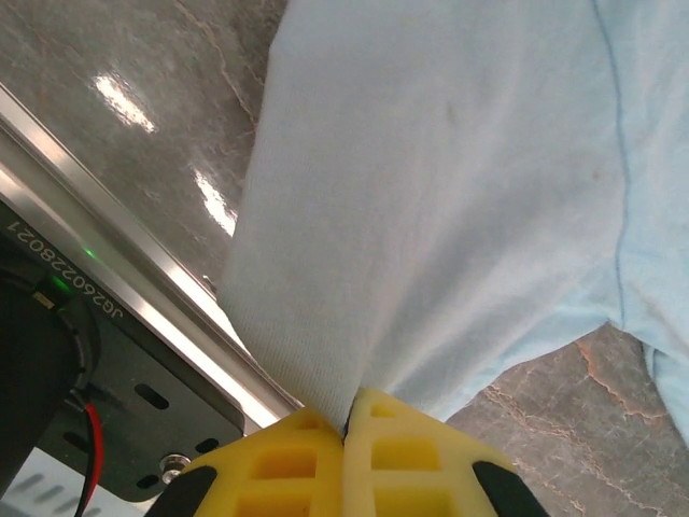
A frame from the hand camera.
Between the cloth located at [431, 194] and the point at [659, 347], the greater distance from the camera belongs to the point at [659, 347].
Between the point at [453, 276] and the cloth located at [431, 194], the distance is 3.2 centimeters.
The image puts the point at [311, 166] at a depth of 13.6 centimeters.
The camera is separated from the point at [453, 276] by 15.8 centimeters.
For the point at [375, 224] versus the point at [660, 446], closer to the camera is the point at [375, 224].
